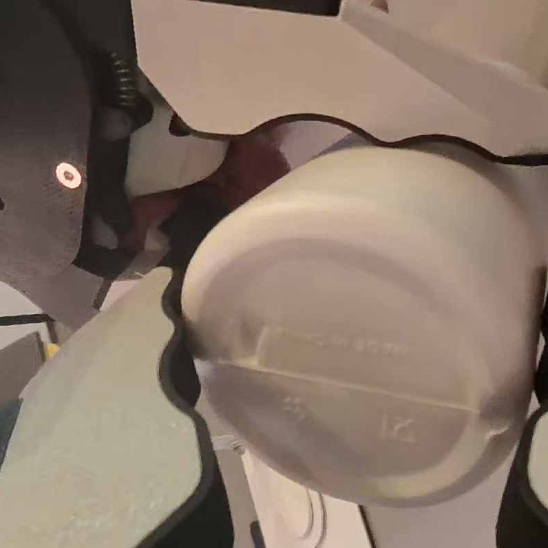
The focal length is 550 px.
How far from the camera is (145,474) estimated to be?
0.249ft

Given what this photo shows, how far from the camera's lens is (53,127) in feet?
0.436

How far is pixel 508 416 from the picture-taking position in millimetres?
94

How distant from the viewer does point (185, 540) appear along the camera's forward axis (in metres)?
0.069

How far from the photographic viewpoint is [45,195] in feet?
0.470

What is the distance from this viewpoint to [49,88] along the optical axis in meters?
0.128

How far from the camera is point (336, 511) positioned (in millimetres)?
410

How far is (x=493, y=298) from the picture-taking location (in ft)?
0.288
